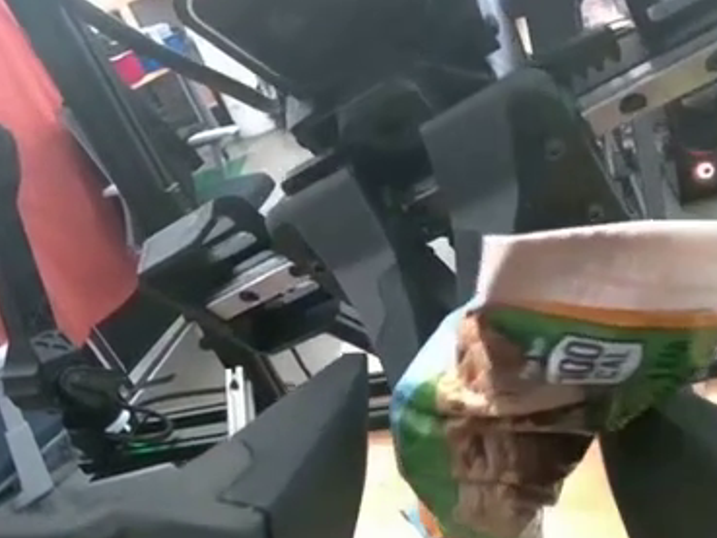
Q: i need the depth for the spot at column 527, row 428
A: 8.3 centimeters
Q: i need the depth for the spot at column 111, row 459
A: 78.9 centimeters
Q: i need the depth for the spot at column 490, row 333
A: 7.6 centimeters
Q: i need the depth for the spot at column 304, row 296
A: 21.1 centimeters
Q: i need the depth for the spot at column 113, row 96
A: 52.7 centimeters
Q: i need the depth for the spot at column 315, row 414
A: 7.9 centimeters
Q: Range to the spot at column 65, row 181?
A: 270.3 centimeters
